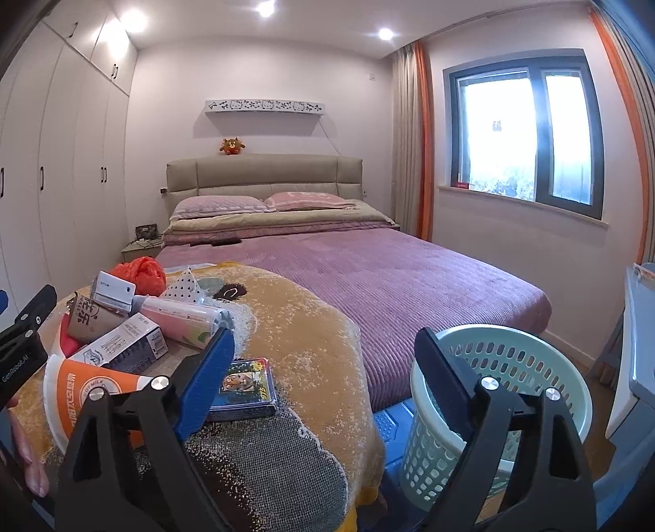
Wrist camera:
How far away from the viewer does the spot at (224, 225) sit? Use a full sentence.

The spot at (224, 225) has a depth from the camera of 1.52 m.

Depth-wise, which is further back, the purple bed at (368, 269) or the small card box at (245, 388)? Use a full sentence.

Comparing the purple bed at (368, 269) with the small card box at (245, 388), the object at greater depth is the purple bed.

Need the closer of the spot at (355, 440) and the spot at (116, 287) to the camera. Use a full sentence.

Comparing how far the spot at (355, 440) and the spot at (116, 287) are from the camera, the nearer is the spot at (355, 440).

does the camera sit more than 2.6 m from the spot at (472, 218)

no

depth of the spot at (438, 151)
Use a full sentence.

The spot at (438, 151) has a depth from the camera of 2.11 m.

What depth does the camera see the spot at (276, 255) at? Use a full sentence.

The camera sees the spot at (276, 255) at a depth of 1.25 m.

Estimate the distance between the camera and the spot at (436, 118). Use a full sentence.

The spot at (436, 118) appears at a camera distance of 2.01 m.

